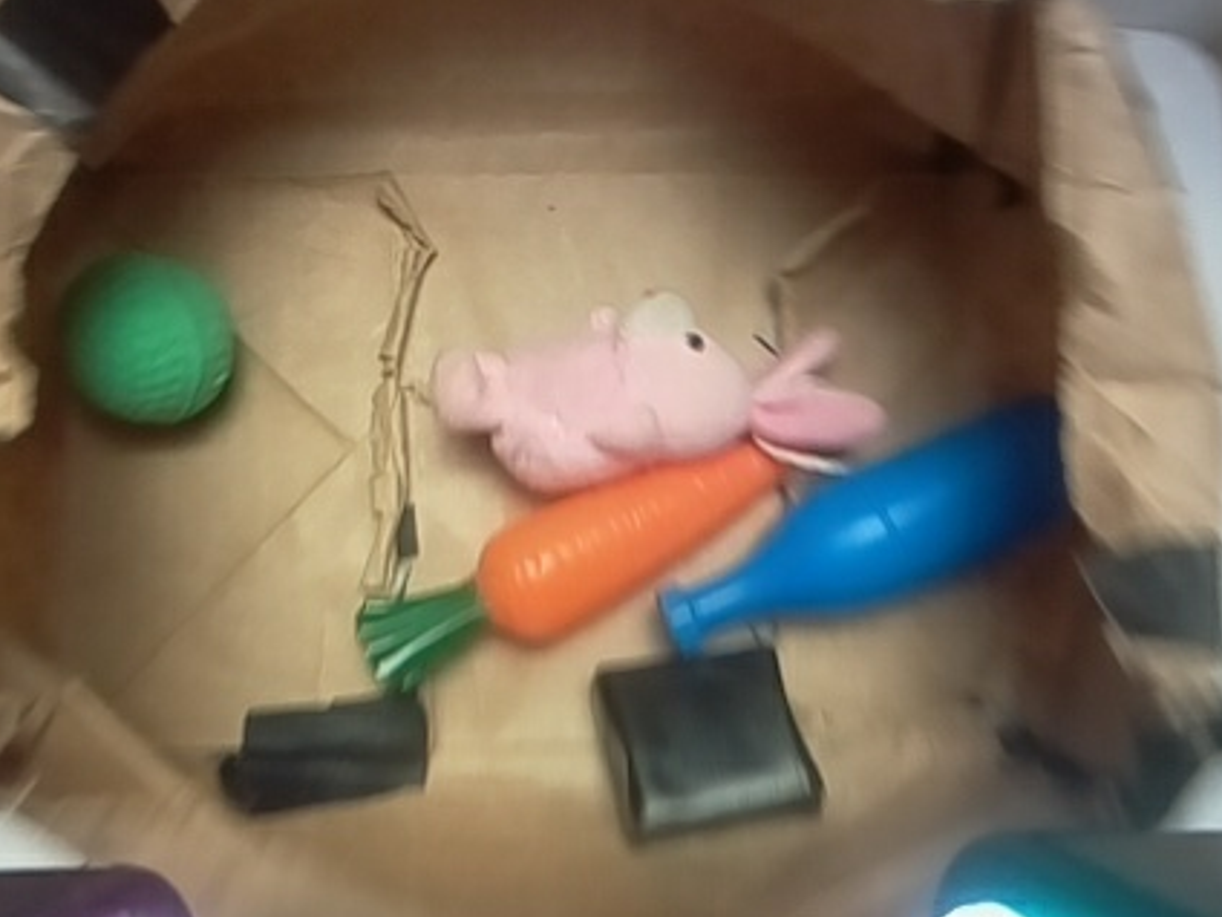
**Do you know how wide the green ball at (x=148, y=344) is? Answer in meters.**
Just about 0.039 meters.

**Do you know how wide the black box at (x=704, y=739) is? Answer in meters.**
Just about 0.047 meters.

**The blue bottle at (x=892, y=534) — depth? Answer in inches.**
I'd estimate 8.8 inches.

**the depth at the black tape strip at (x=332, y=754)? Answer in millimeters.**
Approximately 245 millimeters.

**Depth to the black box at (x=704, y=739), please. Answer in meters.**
That's 0.228 meters.

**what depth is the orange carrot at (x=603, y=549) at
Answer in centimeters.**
The camera is 23.4 centimeters from the orange carrot at (x=603, y=549).

